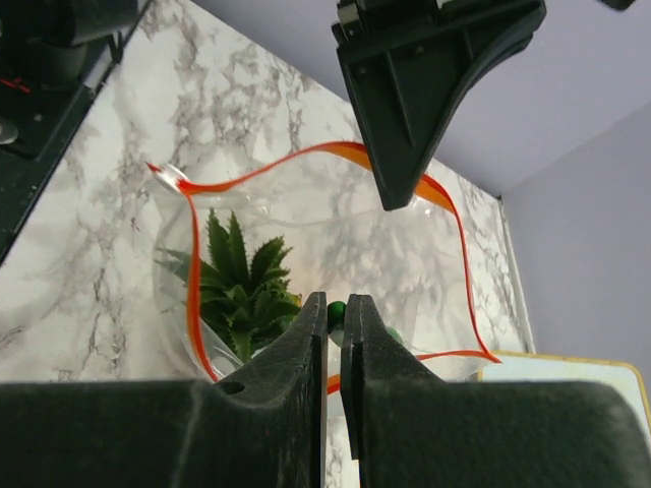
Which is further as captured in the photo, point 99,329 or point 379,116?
point 99,329

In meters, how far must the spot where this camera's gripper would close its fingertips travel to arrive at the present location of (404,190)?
0.101

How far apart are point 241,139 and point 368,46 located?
14.62 inches

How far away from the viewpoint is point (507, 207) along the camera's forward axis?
3.040 ft

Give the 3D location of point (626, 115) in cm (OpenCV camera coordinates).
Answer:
(54.6, -23.5, 75.3)

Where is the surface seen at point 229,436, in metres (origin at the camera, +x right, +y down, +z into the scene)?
(-0.008, 0.016, 0.037)

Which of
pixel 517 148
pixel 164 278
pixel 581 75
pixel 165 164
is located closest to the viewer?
pixel 164 278

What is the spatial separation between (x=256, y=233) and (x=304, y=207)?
87 mm

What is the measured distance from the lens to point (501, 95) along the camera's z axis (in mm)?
744

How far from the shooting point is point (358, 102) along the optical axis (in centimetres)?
22.4

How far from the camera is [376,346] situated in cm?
9.4

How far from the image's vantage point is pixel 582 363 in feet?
1.862

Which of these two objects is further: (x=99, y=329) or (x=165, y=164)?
(x=165, y=164)

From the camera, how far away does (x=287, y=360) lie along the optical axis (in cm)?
8.8

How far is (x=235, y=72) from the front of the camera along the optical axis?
0.607 meters

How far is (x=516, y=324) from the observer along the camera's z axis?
2.430ft

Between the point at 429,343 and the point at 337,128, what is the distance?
0.350m

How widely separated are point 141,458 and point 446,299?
2.165 feet

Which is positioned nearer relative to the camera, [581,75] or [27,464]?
[27,464]

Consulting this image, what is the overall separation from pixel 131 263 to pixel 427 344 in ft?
1.247

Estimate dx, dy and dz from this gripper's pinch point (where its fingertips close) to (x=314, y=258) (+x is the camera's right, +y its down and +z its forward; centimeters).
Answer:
(-1.8, -0.1, 39.3)

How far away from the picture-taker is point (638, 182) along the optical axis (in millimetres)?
694

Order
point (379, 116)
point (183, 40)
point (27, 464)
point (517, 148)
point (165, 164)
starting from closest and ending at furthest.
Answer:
point (27, 464)
point (379, 116)
point (165, 164)
point (183, 40)
point (517, 148)

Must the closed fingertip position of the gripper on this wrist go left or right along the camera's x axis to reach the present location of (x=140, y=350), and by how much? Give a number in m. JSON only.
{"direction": "left", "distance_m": 0.162}

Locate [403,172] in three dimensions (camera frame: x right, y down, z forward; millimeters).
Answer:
(41, -38, 229)

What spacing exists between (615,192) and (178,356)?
2.417 feet

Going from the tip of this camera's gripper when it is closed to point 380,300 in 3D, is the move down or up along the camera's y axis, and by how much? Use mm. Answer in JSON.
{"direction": "down", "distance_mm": 55}
